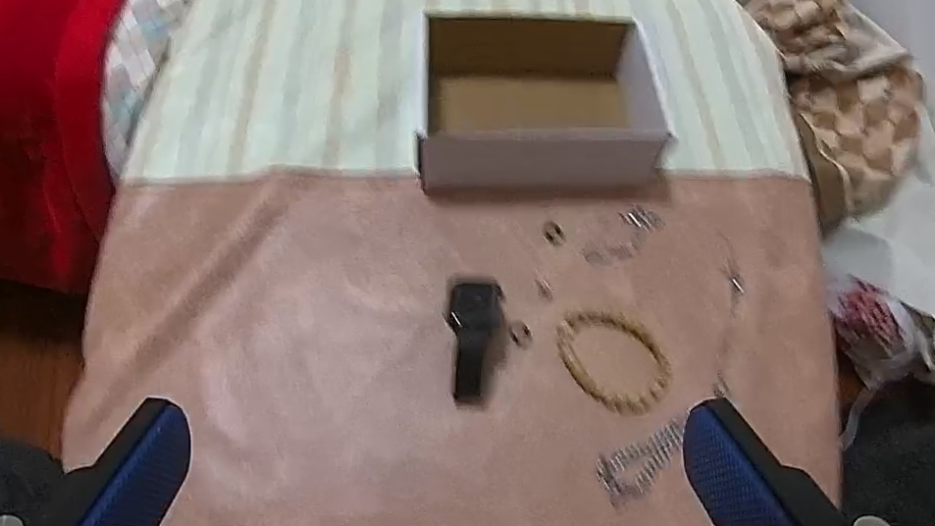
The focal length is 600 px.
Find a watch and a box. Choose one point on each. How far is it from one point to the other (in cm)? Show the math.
Watch: pixel (474, 311), depth ≈ 36.5 cm
Box: pixel (534, 102), depth ≈ 50.1 cm
Difference in the image plane ≈ 16.9 cm
Depth difference = 50.1 − 36.5 = 13.6 cm
Distance = √(difference in the image plane² + depth difference²) = √(16.9² + 13.6²) = 21.7 cm
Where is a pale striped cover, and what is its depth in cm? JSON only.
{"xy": [293, 63], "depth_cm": 52.2}
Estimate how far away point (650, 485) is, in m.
0.359
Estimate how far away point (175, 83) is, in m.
0.513
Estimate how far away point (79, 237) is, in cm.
57.6
